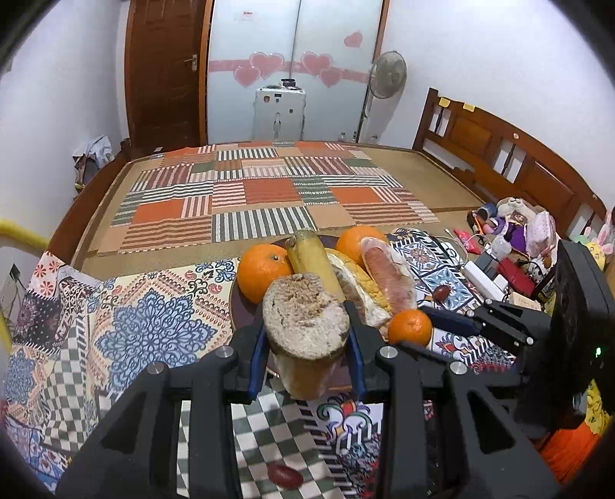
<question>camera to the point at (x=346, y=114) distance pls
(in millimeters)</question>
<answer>1952 millimeters</answer>
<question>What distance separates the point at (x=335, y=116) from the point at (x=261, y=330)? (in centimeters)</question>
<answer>224.4 centimeters</answer>
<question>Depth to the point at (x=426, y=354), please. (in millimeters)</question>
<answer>135 millimeters</answer>
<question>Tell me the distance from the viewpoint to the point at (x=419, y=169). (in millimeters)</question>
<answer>1220 millimeters</answer>
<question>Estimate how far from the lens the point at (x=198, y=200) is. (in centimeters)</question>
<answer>69.6 centimeters</answer>
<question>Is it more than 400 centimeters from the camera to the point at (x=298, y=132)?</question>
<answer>no</answer>
